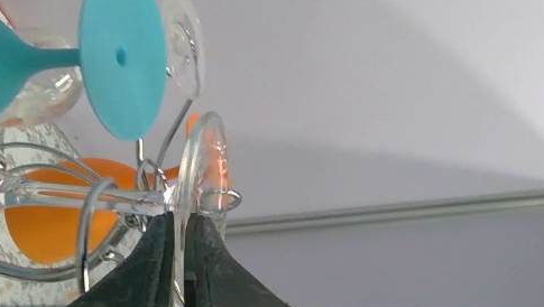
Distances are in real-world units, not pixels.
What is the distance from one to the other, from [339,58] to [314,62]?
3.5 cm

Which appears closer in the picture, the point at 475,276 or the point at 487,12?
the point at 487,12

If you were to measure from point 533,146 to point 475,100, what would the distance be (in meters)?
0.19

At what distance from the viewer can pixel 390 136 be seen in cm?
87.3

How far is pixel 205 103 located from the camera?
76.6 cm

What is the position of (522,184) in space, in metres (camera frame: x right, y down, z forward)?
(0.482, 0.061, 1.030)

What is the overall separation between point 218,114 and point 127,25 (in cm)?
58.9

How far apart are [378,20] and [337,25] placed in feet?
0.18

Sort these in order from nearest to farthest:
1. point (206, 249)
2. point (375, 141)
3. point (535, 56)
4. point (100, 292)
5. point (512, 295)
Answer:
point (100, 292) → point (206, 249) → point (535, 56) → point (375, 141) → point (512, 295)

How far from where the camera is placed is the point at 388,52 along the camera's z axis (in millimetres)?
716

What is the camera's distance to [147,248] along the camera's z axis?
10.7 centimetres

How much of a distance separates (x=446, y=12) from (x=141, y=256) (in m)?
0.65

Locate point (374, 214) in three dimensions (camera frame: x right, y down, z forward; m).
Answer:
(0.209, 0.130, 1.063)

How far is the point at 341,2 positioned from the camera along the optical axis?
2.095 feet

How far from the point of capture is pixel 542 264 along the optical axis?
97.3 centimetres

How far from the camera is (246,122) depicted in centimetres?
81.2

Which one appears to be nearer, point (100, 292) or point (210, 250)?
point (100, 292)

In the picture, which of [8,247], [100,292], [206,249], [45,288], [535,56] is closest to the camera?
[100,292]

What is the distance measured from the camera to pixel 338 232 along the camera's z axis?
1067mm

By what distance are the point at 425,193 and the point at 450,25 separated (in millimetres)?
435

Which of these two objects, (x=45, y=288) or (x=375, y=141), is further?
(x=375, y=141)

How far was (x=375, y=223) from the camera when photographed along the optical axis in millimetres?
1068

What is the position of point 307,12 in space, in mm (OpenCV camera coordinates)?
(43, -183, 646)
